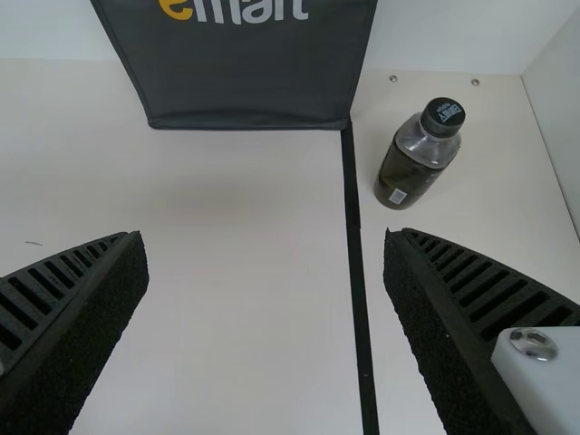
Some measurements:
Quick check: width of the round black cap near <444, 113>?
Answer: 3.7 cm.
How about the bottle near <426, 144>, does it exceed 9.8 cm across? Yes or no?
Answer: No.
